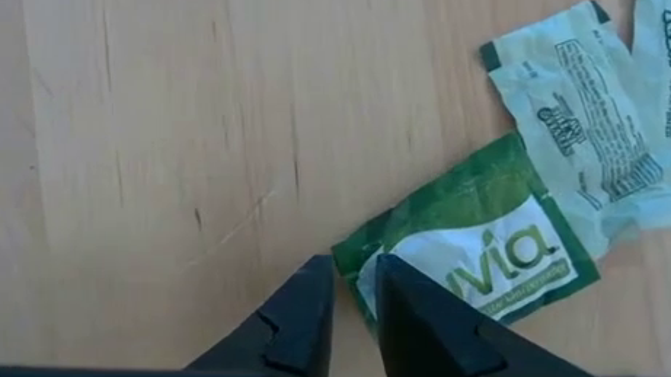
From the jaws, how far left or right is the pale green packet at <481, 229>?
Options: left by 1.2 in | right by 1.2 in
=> right by 1.2 in
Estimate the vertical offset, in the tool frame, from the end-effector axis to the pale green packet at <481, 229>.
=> up by 0.5 in
